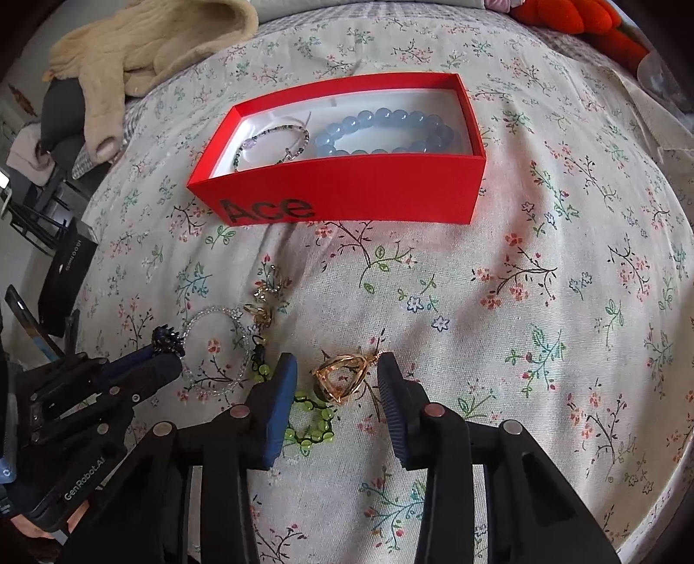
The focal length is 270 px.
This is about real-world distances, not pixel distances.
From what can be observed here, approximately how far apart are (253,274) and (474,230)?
0.15m

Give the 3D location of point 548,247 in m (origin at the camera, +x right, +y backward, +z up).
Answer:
(0.129, -0.126, 0.028)

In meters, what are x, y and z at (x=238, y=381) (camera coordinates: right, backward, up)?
(-0.065, -0.157, -0.057)

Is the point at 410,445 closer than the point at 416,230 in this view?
Yes

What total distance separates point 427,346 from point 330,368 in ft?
0.17

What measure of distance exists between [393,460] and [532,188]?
193 mm

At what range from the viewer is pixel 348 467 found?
0.379 feet

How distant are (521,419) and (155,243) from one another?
0.32 metres

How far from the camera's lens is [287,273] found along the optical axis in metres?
0.17

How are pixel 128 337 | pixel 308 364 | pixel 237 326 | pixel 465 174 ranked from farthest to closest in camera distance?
pixel 128 337 > pixel 237 326 > pixel 308 364 > pixel 465 174

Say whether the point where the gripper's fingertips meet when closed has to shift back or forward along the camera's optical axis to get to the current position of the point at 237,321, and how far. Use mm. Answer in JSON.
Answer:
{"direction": "forward", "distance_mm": 44}

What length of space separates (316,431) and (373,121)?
184 mm

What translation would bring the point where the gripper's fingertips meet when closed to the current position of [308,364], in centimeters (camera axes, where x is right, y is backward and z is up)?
(-1.8, -1.1, -0.2)

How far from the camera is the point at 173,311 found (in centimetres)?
18.9

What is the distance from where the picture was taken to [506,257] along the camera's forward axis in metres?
0.14

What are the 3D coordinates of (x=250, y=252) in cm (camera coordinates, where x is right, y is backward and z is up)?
(-6.5, -18.8, 3.0)

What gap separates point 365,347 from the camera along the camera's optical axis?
0.462 feet

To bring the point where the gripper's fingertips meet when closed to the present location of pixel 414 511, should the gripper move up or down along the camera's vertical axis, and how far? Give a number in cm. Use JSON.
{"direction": "down", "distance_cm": 7.5}

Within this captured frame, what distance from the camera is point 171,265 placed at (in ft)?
0.67

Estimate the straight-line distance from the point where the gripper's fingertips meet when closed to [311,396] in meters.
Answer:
0.02

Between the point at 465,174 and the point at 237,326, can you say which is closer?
the point at 465,174

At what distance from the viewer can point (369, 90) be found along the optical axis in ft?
0.49

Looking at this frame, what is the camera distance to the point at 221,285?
18.4 centimetres

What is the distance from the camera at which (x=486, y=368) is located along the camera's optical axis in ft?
0.39

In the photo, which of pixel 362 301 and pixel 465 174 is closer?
pixel 465 174

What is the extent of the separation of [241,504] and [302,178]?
14.3 centimetres

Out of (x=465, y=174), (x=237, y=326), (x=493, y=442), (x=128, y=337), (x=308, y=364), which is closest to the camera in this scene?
(x=493, y=442)
